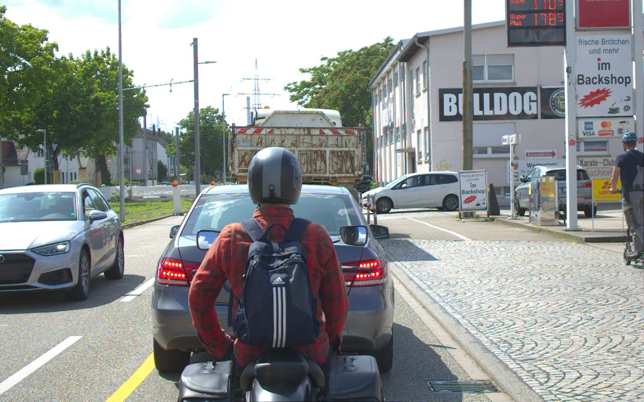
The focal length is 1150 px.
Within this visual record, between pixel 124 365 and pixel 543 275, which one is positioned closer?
pixel 124 365

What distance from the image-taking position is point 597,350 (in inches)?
383

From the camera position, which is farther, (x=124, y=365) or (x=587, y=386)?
(x=124, y=365)

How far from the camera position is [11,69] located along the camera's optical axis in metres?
56.8

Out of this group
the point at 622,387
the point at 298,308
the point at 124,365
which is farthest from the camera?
the point at 124,365

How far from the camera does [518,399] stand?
806 centimetres

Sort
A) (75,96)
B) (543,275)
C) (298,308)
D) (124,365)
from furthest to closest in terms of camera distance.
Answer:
(75,96) > (543,275) > (124,365) > (298,308)

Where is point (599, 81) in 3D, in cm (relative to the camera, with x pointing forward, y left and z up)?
(2554, -621, 255)

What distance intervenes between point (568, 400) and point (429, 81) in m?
48.5

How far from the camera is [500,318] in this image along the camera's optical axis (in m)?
12.2

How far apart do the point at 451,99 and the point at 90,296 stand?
3615 centimetres

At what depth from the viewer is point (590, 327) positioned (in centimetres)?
1116

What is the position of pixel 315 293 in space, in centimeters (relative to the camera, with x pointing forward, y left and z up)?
(478, 2, -40)

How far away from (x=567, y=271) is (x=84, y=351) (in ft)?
29.7

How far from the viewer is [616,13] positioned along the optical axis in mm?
25413

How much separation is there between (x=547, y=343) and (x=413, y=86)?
53.9 m

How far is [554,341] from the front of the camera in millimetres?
10364

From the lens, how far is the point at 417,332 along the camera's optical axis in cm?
1154

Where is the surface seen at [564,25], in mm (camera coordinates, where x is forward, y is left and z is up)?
(25389, -5405, 3759)

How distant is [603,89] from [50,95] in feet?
133

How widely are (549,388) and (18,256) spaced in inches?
315

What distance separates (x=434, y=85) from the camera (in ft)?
173

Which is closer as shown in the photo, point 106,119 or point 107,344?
point 107,344
